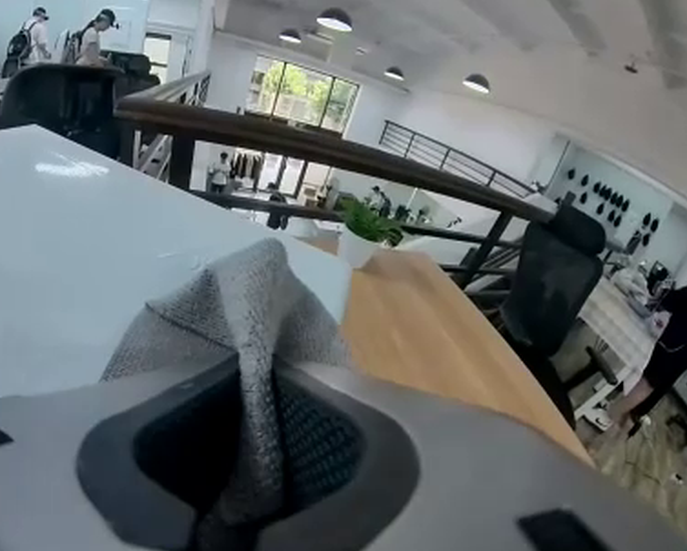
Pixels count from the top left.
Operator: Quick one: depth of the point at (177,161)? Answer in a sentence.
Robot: Seen from the camera, the point at (177,161) lies at a depth of 23.4 in.
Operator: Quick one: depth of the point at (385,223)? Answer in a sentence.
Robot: Seen from the camera, the point at (385,223) lies at a depth of 28.6 in.
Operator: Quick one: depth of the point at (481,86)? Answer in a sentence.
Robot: Seen from the camera, the point at (481,86) lies at a depth of 170.7 in.
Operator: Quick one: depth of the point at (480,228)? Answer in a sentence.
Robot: Seen from the camera, the point at (480,228) lies at a depth of 149.3 in.
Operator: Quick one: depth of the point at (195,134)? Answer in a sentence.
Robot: Seen from the camera, the point at (195,134) lies at a depth of 22.1 in.
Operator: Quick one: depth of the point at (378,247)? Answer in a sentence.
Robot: Seen from the camera, the point at (378,247) lies at a depth of 28.8 in.
